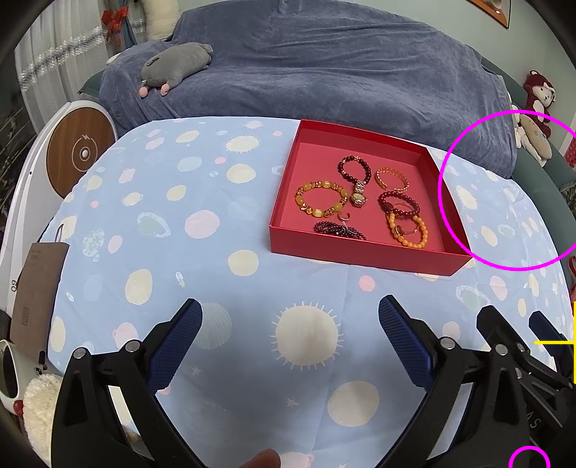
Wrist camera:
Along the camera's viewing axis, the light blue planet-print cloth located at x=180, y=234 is 0.259 m out.
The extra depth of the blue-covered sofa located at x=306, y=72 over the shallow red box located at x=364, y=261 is 0.607 m.
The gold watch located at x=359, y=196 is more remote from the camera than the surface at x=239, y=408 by 0.147 m.
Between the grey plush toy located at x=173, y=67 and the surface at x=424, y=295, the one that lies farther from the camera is the grey plush toy located at x=173, y=67.
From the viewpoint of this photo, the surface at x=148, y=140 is 0.406 m away.
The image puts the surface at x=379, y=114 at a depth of 0.739 m.
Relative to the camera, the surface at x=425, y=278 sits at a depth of 0.232 m.
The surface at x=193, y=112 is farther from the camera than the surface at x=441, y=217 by 0.512 m.
